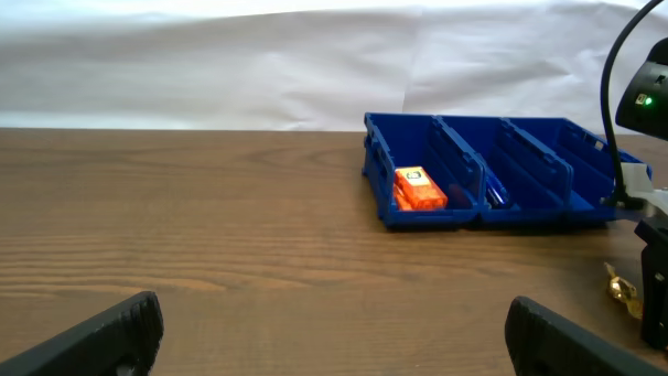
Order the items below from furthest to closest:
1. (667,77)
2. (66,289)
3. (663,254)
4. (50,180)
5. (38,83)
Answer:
(38,83) → (50,180) → (66,289) → (663,254) → (667,77)

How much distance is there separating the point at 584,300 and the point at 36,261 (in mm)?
513

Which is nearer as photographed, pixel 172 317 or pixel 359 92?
pixel 172 317

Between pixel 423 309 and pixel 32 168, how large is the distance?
522 millimetres

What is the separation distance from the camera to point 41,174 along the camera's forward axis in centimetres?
45.4

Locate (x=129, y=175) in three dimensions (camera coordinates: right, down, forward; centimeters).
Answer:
(-27.1, -1.6, 46.6)

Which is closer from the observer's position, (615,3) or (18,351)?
(18,351)

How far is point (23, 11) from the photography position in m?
0.491

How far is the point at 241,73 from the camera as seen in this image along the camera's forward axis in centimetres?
55.8

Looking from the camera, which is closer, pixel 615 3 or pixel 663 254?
pixel 663 254

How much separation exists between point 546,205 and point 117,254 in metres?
0.460

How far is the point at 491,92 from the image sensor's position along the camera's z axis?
24.35 inches

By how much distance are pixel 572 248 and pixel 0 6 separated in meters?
0.803

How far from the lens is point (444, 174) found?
44.0 cm

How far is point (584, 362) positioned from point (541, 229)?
40.8 cm

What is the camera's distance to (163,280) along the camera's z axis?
0.319m

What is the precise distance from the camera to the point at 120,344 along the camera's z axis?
0.082m

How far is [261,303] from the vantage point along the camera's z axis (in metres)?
0.307

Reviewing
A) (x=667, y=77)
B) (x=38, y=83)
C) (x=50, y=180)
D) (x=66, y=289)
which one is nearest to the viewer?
(x=667, y=77)

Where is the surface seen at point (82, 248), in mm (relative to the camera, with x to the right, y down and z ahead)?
(-249, 60, 346)

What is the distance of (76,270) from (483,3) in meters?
0.619

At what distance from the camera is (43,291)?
0.299 meters

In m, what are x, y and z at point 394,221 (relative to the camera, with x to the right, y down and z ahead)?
(0.064, 0.036, 0.387)
